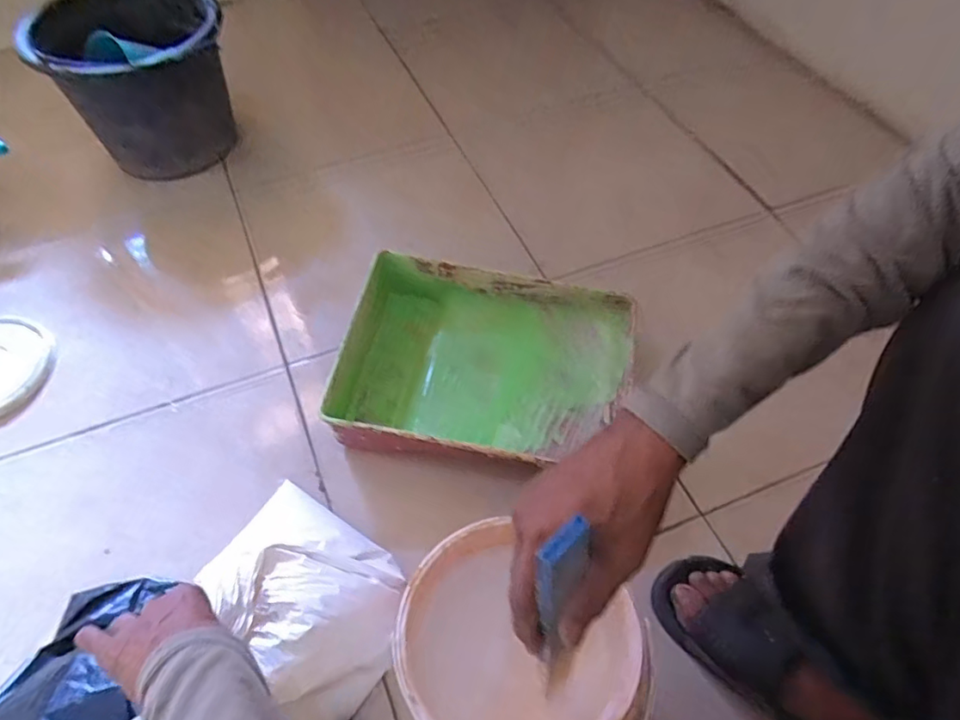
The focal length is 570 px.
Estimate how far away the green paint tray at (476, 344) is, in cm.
73.5
